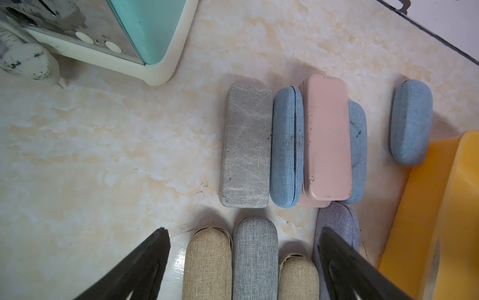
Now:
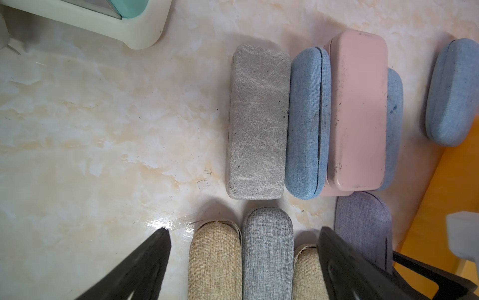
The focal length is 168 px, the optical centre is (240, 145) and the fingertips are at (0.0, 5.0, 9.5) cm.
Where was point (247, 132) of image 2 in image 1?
[238, 151]
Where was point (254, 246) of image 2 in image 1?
[242, 250]
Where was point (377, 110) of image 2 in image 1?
[342, 134]
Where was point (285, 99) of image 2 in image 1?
[268, 124]
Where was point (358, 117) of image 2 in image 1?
[326, 140]
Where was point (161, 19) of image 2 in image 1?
[174, 64]
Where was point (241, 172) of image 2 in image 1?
[232, 183]
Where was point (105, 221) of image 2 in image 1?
[113, 226]
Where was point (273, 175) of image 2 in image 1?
[259, 187]
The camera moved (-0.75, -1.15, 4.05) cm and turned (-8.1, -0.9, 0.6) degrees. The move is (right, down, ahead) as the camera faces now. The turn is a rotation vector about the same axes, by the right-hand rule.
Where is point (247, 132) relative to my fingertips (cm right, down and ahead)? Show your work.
Match in image 1: (238, 151)
Lens distortion: small
With the camera's turn undone = (238, 151) rotated by (8.1, 0.9, -0.6) degrees = (241, 127)
Parallax in x = 241 - 247 = -6 px, too small to triangulate
Depth ≈ 17.9 cm
Right of the camera = (x - centre x) × depth / focal length = (247 - 240) × 17.9 / 168 = 0.7 cm
Down from the camera = (y - centre y) × depth / focal length = (132 - 145) × 17.9 / 168 = -1.4 cm
Offset = (right, down, depth) - fingertips = (0.7, -1.4, 17.9) - (0.0, 5.0, 9.5) = (0.7, -6.4, 8.4) cm
Is that point where the fingertips would close? no
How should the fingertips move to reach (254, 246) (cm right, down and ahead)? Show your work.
Match in image 1: (242, 250)
Lens distortion: small
With the camera's turn undone = (242, 250) rotated by (8.1, 0.9, -0.6) degrees = (245, 219)
Parallax in y = 219 - 246 = -27 px
Pixels from centre = 219 - 145 = 74 px
Depth = (focal length × move down - pixels from centre × move ahead) / parallax = (168 × (-1.15) - 74 × 4.05) / (-27) = (-193.2 - 299.7) / (-27) = -492.9 / (-27) = 18.3 cm
Right of the camera ≈ 1.5 cm
Down from the camera ≈ 10.3 cm
Offset = (right, down, depth) - fingertips = (1.5, 10.3, 18.3) - (0.0, 5.0, 9.5) = (1.5, 5.3, 8.8) cm
Is that point where the fingertips would close? no
